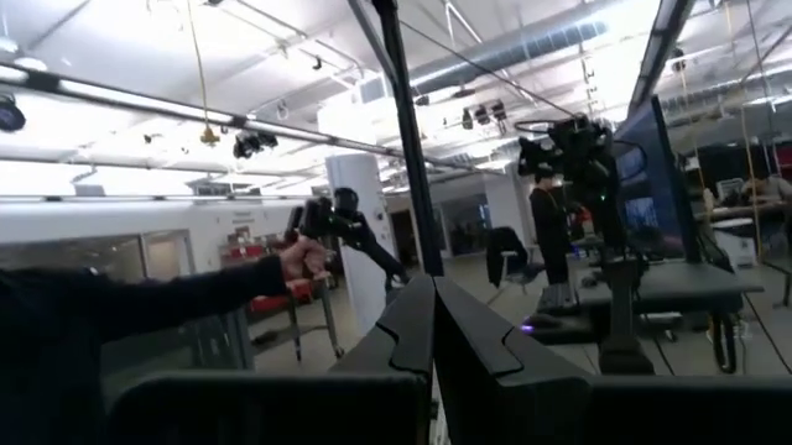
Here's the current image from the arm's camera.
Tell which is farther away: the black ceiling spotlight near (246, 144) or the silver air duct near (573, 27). The black ceiling spotlight is the farther one.
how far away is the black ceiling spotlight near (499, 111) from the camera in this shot Roughly 4889 mm from the viewpoint.
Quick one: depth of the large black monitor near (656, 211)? Around 1164 mm.
